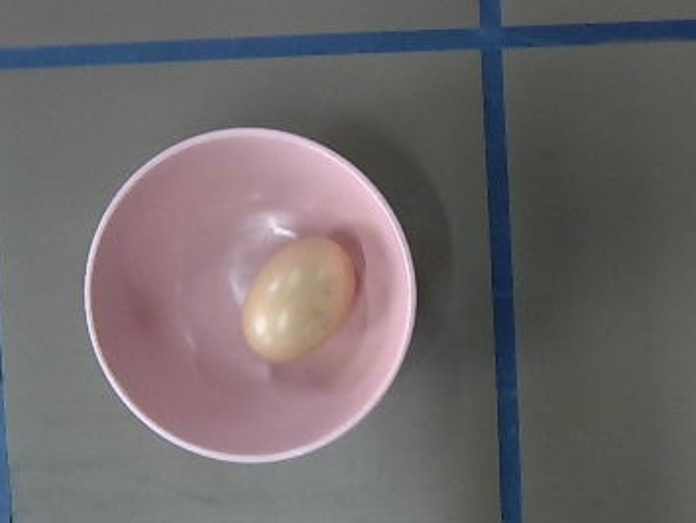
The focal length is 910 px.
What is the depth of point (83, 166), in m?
0.420
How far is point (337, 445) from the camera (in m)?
0.426
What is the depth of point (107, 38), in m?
0.417
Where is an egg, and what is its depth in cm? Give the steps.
Position in the image: (299, 299)
Endpoints: (250, 347), (345, 252)
Apparent size = √((345 − 250)² + (347 − 252)²) = 134 px
Actual size ≈ 5.8 cm
Distance from the camera = focal length × actual size / apparent size = 910 × 5.8 / 134 = 39.4 cm
